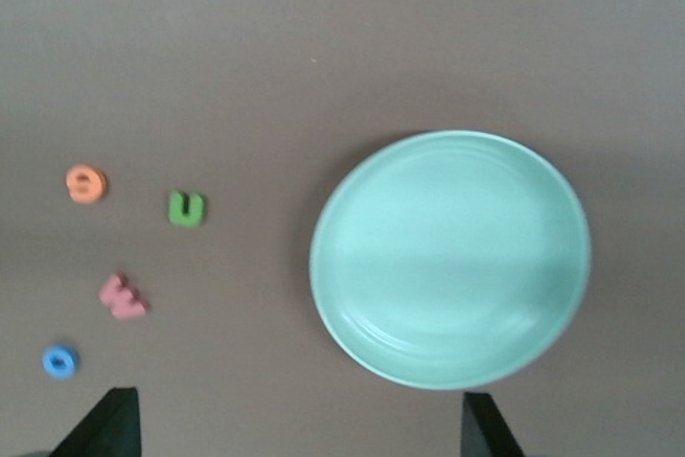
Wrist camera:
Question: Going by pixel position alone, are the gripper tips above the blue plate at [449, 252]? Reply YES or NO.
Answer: NO

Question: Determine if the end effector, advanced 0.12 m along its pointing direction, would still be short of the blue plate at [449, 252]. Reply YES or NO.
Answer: YES

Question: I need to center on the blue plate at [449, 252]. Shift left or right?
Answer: right

